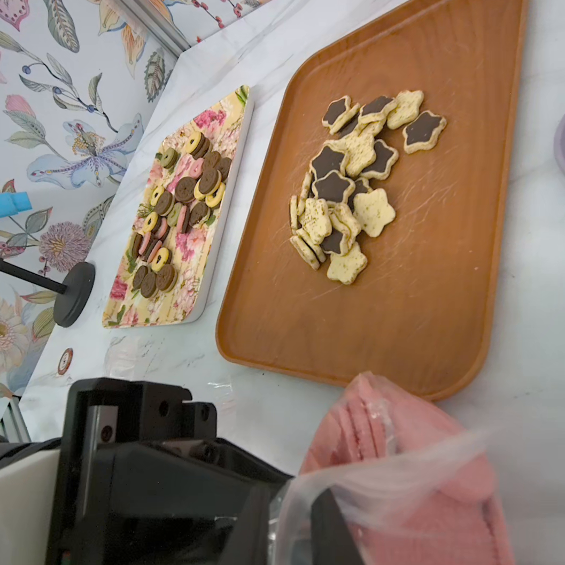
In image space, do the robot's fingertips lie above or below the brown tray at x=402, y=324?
below
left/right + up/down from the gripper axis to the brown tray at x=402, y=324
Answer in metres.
right: 0.069, down: 0.021
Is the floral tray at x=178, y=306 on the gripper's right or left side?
left
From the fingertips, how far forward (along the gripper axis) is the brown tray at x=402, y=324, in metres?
0.134
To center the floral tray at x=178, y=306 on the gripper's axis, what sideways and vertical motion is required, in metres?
left: 0.127, down: 0.090
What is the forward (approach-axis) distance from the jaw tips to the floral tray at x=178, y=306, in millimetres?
296
